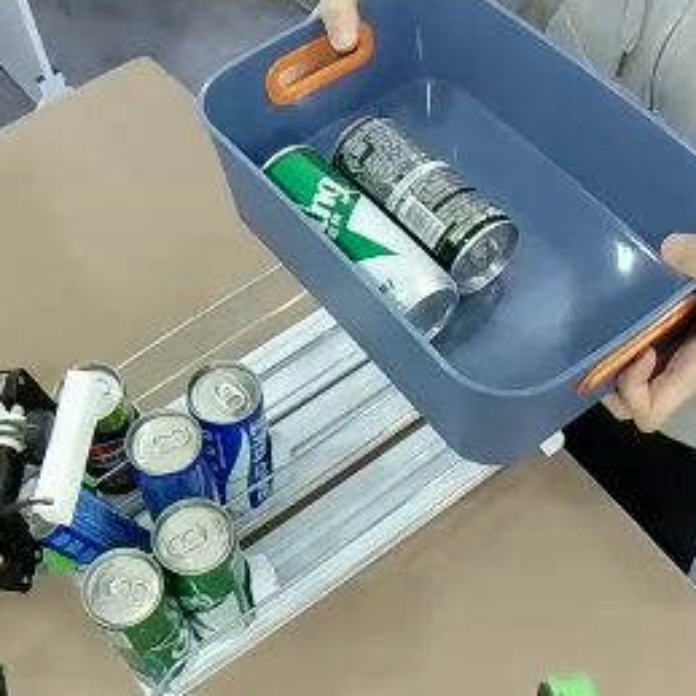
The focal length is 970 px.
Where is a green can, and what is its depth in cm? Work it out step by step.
Pixel: (127, 597)
Edges: (108, 638), (165, 594)
Span in the image = √((165 - 108)² + (638 - 594)²) = 72 px
Real span ≈ 4.5 cm
Distance from the camera = focal length · real span / span in the image = 970 · 4.5 / 72 = 60.6 cm
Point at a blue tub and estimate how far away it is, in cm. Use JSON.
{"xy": [592, 176], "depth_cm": 52.8}
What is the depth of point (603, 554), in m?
0.699
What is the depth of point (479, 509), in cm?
73.0
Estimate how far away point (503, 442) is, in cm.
46.1
